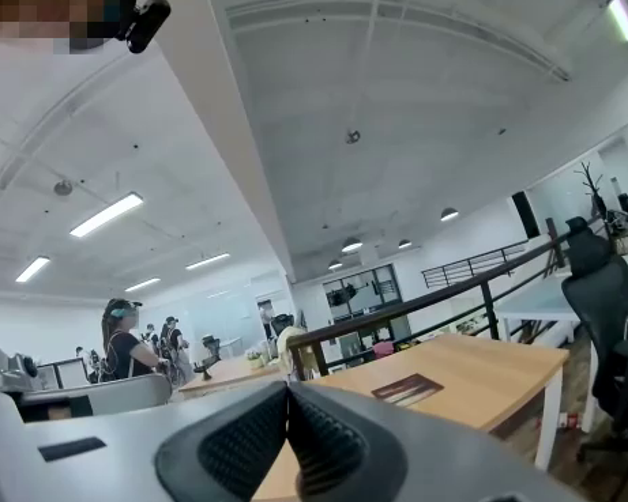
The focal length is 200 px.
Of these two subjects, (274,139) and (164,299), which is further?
(164,299)

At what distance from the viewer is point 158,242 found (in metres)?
4.287

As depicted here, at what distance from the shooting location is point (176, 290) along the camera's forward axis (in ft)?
17.130

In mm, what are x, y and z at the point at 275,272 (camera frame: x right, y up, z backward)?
(-1126, -636, -5986)

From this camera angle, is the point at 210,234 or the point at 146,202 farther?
the point at 210,234

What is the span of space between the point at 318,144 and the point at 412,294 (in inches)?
224.41

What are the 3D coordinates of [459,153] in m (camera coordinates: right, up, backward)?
(3.370, 2.330, -4.189)

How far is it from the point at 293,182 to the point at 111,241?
4239 millimetres

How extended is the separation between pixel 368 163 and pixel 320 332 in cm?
374.8

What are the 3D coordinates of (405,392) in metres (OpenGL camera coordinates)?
(0.373, -0.533, -0.661)

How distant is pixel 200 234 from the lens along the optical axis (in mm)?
4806

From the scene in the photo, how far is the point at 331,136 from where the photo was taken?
3.137 meters

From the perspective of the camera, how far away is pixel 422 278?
6.904 meters

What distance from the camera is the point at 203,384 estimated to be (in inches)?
52.88

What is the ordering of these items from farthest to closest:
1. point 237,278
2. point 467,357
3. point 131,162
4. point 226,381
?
point 237,278 → point 131,162 → point 226,381 → point 467,357

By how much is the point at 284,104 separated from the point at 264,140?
620mm

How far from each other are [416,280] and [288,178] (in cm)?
560.0

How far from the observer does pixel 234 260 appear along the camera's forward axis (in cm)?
587.4

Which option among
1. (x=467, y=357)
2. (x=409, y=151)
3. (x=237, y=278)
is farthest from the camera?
(x=237, y=278)

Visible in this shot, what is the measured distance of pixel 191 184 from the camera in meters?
3.186

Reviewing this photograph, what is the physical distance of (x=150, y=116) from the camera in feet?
5.938

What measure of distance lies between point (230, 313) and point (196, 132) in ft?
14.677

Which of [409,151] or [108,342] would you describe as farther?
[409,151]
